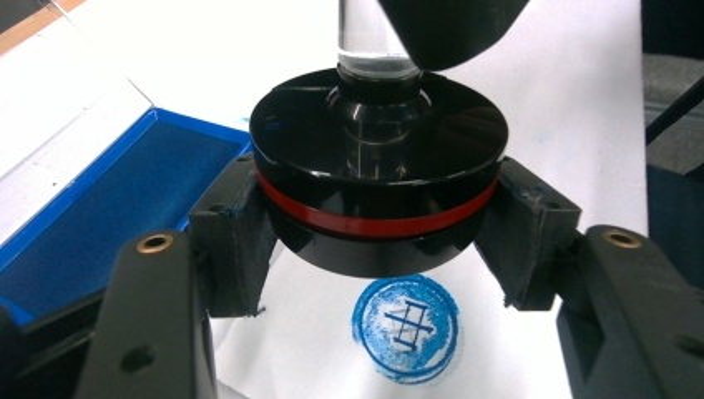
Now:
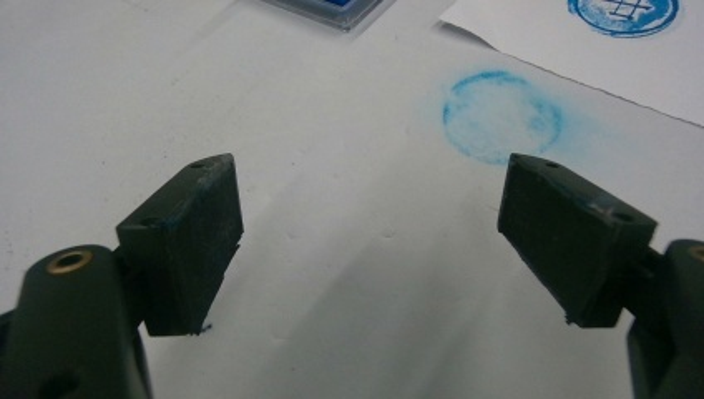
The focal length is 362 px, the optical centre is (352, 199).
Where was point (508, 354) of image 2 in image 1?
out of view
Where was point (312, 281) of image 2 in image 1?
out of view
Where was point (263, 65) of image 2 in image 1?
out of view
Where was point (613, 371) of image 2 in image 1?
out of view
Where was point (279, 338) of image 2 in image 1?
out of view
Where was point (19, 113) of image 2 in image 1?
out of view
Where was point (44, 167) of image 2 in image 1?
out of view
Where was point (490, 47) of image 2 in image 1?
out of view
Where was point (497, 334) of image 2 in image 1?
out of view
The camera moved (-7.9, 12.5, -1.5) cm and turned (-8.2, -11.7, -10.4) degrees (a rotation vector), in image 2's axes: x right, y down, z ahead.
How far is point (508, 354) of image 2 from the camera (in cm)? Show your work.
Same point in image 1: out of view, so can't triangulate
Depth ≈ 10.5 cm
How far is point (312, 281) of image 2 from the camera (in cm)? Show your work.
Same point in image 1: out of view, so can't triangulate
Depth ≈ 12.7 cm
